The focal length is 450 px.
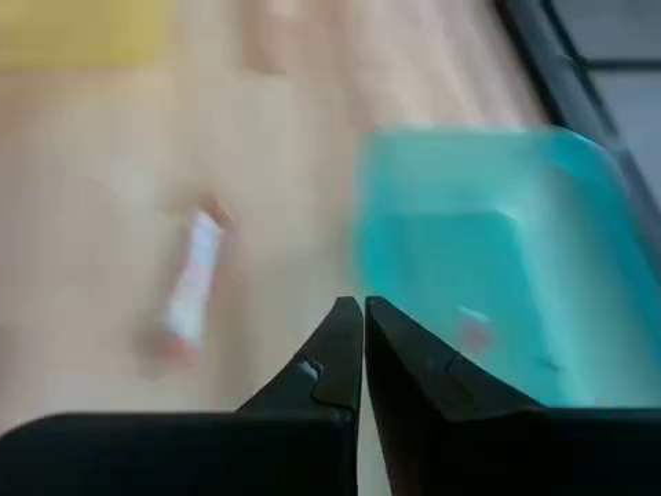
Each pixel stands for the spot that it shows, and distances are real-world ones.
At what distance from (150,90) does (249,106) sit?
0.198 feet

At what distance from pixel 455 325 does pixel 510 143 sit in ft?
0.33

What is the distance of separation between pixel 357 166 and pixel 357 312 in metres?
0.19

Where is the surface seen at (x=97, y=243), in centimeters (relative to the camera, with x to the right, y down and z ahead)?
(-12.0, -0.2, 22.9)

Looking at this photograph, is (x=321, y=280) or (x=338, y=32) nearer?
(x=321, y=280)

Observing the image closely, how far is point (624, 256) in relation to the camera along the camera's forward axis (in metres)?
0.22

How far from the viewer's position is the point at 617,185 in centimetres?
22.1

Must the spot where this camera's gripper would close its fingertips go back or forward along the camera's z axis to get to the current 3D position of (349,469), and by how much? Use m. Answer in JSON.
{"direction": "back", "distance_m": 0.072}

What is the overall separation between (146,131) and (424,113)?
17.9 cm

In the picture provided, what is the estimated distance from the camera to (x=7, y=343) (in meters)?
0.20

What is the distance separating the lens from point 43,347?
0.20m

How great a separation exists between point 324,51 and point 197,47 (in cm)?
8.5

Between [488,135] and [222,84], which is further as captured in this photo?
[222,84]

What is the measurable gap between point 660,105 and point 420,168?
6.720 ft

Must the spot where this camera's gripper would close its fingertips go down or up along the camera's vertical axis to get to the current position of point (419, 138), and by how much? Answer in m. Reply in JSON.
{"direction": "up", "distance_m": 0.070}

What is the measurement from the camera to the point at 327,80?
302 millimetres

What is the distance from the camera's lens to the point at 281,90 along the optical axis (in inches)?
11.48

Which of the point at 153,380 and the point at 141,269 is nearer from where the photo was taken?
the point at 153,380

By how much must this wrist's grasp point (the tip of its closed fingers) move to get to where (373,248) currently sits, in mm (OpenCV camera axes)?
(14, -18, 145)

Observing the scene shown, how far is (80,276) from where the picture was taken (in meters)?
0.22

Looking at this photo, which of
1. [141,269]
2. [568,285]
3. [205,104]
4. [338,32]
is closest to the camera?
[141,269]

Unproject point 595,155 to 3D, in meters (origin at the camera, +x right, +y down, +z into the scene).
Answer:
(0.135, -0.047, 0.227)

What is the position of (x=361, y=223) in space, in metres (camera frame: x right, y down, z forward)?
(0.018, -0.014, 0.260)

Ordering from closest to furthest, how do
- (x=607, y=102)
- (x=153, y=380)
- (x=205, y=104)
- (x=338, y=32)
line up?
1. (x=153, y=380)
2. (x=205, y=104)
3. (x=338, y=32)
4. (x=607, y=102)

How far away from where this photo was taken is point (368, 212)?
0.26m

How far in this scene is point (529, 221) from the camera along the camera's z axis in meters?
0.27

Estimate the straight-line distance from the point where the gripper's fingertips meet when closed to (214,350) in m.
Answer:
0.13
